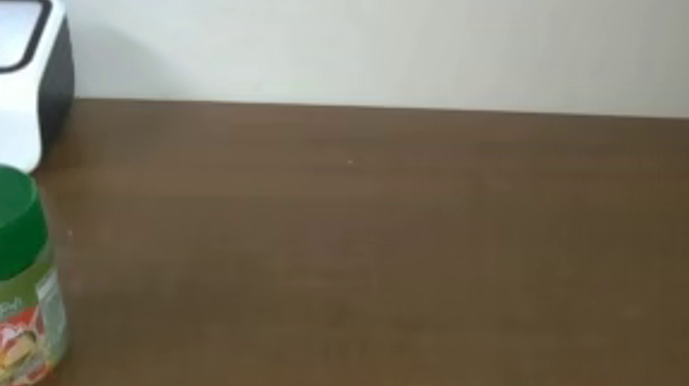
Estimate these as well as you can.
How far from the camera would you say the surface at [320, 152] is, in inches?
22.2

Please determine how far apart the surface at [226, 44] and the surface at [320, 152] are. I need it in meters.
0.126

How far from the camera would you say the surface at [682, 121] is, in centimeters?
62.7

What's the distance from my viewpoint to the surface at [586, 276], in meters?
0.432

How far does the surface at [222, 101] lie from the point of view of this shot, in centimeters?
63.9

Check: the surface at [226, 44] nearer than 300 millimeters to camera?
No.

